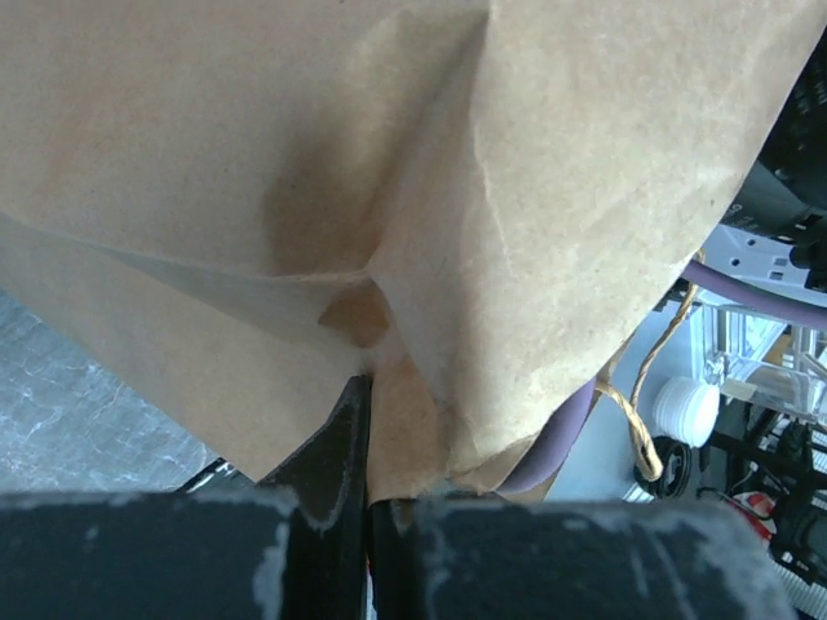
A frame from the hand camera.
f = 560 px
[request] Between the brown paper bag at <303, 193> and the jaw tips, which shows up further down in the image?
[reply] the jaw tips
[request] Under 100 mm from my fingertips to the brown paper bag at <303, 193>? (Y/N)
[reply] Y
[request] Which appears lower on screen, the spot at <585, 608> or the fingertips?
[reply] the spot at <585, 608>
